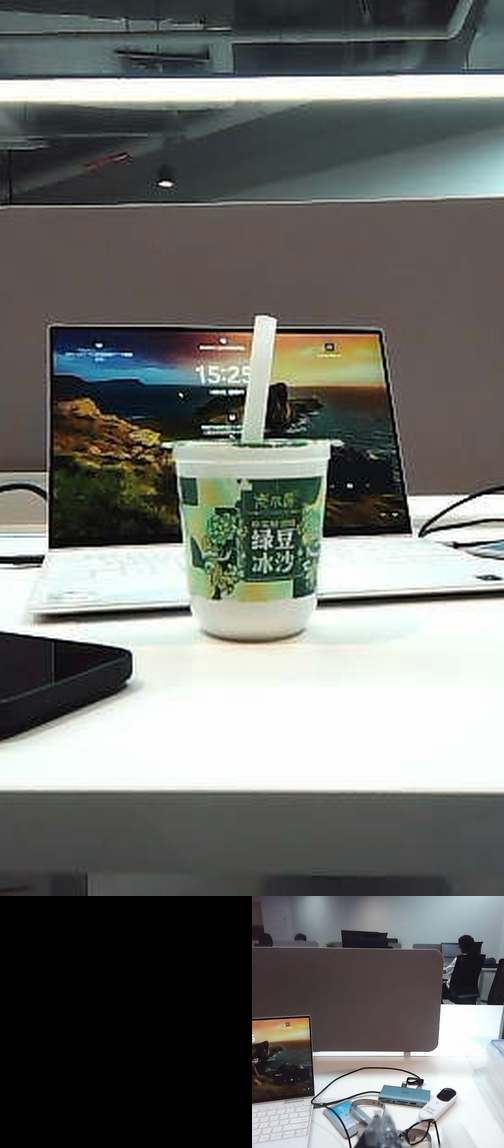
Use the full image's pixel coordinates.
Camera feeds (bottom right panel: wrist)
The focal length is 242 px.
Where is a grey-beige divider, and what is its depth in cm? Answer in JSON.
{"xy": [336, 998], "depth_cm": 72.5}
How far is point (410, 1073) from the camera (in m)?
0.700
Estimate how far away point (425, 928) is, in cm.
442.3
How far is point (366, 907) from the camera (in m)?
4.478
